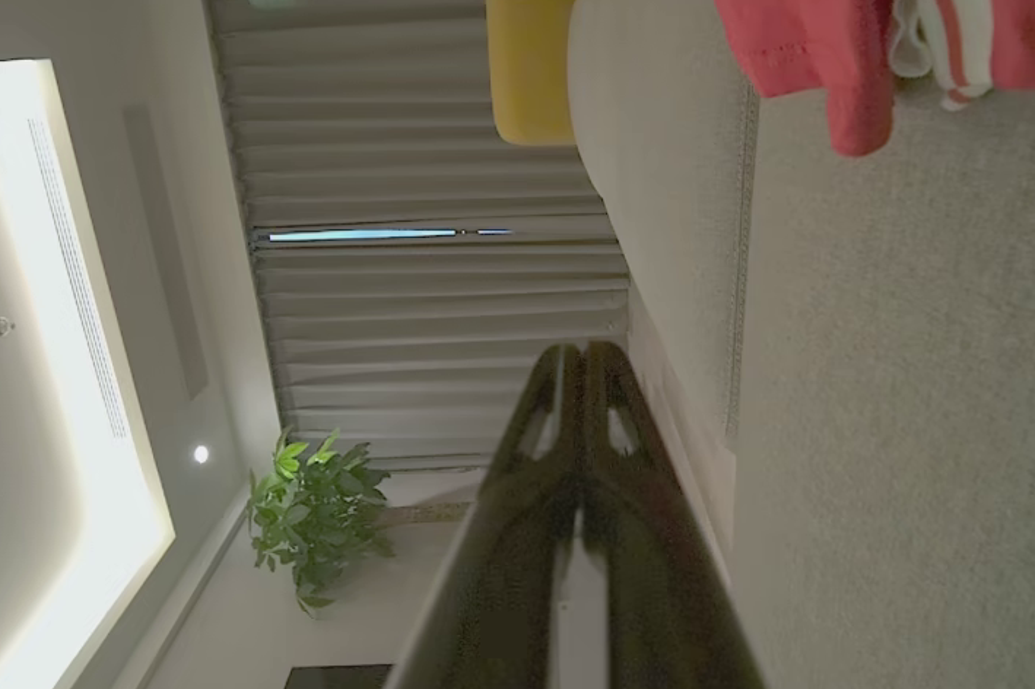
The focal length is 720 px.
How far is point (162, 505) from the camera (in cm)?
338.8
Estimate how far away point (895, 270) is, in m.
0.223
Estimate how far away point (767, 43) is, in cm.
24.5
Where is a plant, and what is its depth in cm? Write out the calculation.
Location: (317, 502)
Edges: (256, 561), (376, 468)
Size in pixels = sqrt((376 - 256)^2 + (561 - 468)^2) = 152 px
Physical size: about 71.5 cm
Distance = focal length * physical size / size in pixels = 720 * 71.5 / 152 = 338.7 cm
